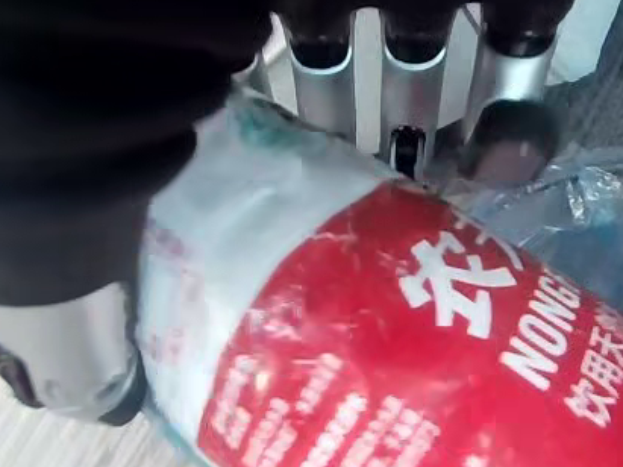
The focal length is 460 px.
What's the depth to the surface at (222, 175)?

The camera is separated from the surface at (222, 175) by 8.4 centimeters.

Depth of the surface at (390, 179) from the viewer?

From the lens, the surface at (390, 179) is about 8.9 centimeters away.

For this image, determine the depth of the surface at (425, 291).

The surface at (425, 291) has a depth from the camera of 7.5 centimeters.

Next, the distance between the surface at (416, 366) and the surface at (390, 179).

Taking depth into account, the surface at (416, 366) and the surface at (390, 179) are 3.7 centimeters apart.

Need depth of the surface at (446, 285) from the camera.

Along the camera's viewing axis, the surface at (446, 285) is 7.6 centimeters out.

